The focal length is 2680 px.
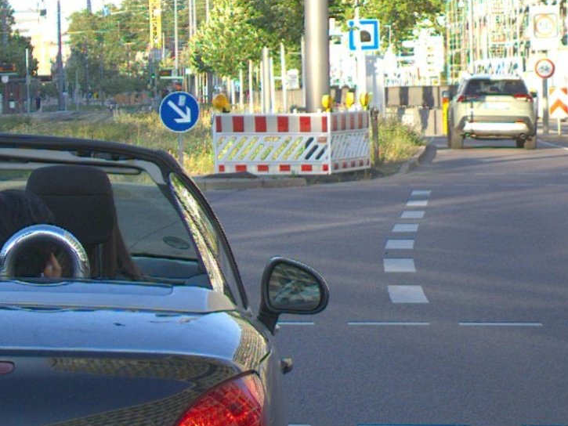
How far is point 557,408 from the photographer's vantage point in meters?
12.7

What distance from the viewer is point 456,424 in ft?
40.0

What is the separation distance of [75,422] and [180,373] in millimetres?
230

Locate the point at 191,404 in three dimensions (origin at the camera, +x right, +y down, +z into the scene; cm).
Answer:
(-18, 37, 519)

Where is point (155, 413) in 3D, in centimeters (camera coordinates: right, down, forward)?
(-24, 37, 498)

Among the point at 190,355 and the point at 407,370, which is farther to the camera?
the point at 407,370

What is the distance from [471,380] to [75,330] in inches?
340

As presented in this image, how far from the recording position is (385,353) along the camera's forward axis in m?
15.2

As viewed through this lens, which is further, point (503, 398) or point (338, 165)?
point (338, 165)

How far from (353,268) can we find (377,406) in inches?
360

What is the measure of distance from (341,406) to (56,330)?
735 cm

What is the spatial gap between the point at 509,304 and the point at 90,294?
515 inches

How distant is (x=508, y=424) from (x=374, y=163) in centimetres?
3115

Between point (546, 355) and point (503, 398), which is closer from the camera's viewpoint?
point (503, 398)

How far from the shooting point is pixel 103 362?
5060mm

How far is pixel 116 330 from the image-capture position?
537 cm

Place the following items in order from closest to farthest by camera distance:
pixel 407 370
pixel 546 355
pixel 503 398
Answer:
pixel 503 398, pixel 407 370, pixel 546 355

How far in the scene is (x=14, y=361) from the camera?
4.90 m

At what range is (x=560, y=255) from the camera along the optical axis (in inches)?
939

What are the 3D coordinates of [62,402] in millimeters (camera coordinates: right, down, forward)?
(-415, 353, 5040)

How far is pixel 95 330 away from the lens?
542cm

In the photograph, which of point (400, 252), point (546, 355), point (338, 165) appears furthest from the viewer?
point (338, 165)

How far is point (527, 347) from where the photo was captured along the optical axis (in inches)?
615
